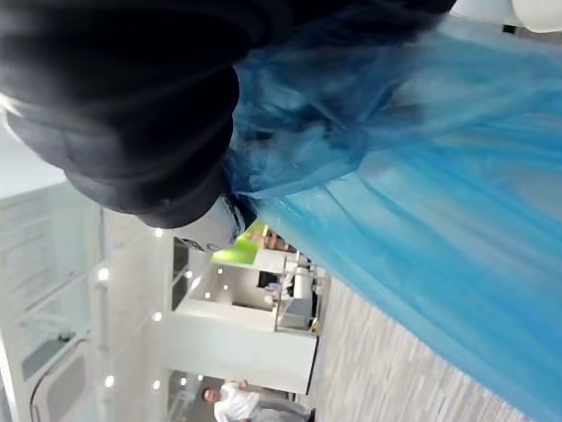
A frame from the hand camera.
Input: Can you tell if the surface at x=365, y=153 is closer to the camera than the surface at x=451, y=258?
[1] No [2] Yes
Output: [2]
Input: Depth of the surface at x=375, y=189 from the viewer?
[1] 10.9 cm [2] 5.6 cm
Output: [1]
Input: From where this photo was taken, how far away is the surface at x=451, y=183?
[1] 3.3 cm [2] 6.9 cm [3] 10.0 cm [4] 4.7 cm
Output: [3]
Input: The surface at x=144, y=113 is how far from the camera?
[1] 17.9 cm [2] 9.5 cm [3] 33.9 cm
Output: [2]
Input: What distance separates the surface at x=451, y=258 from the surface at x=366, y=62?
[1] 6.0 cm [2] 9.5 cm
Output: [2]
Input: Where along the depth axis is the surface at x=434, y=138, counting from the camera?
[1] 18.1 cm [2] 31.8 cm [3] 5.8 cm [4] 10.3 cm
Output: [4]
